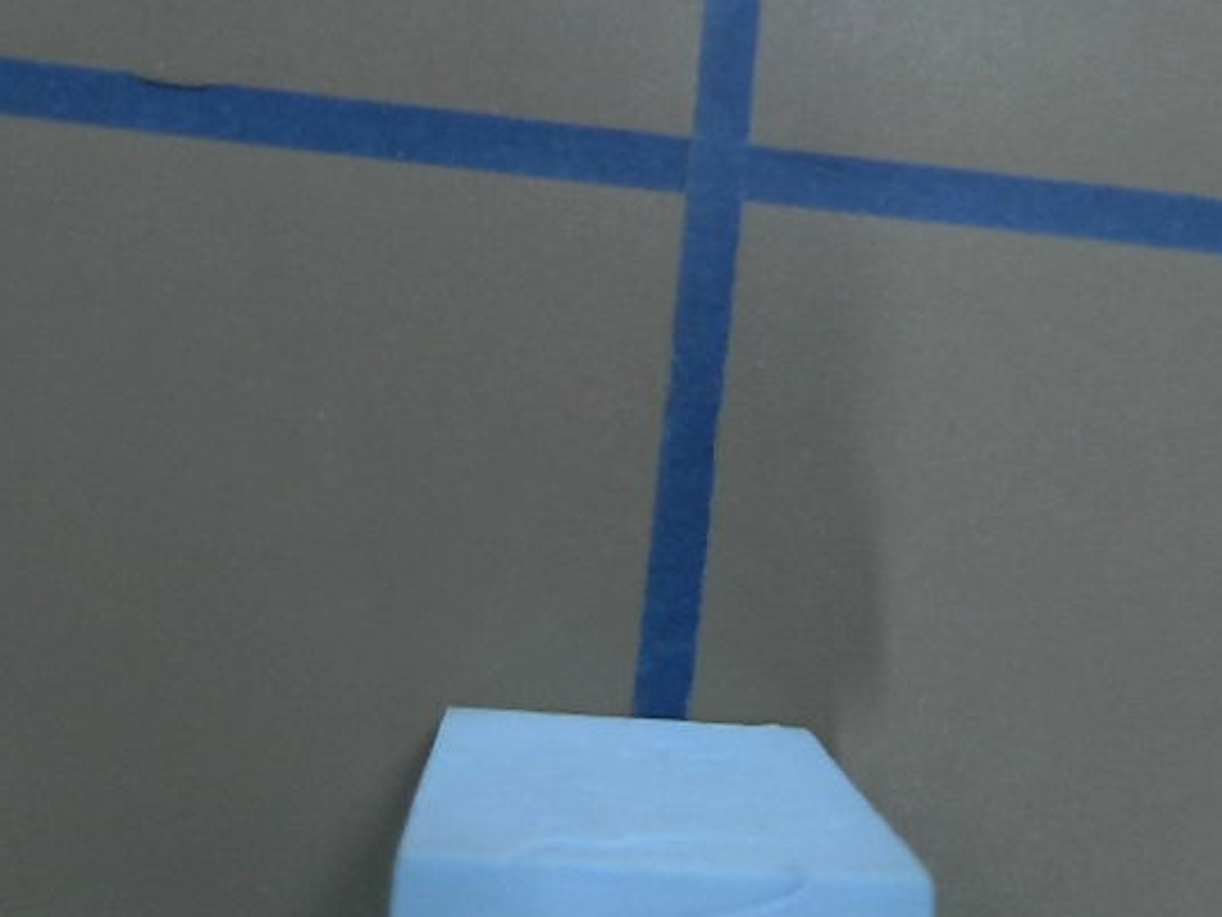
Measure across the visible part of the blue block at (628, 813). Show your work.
Actual size ≈ 6.1 cm
Edges: (411, 813), (874, 813)
Size in the image = 874 - 411 = 463 px
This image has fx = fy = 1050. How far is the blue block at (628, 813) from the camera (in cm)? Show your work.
Depth = focal length · actual size / size in the image = 1050 · 6.1 / 463 = 13.8 cm
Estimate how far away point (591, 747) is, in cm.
16.1
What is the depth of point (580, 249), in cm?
18.3
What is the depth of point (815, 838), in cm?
13.0
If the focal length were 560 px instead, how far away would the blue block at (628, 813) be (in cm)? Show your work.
Depth = focal length · actual size / size in the image = 560 · 6.1 / 463 = 7.4 cm
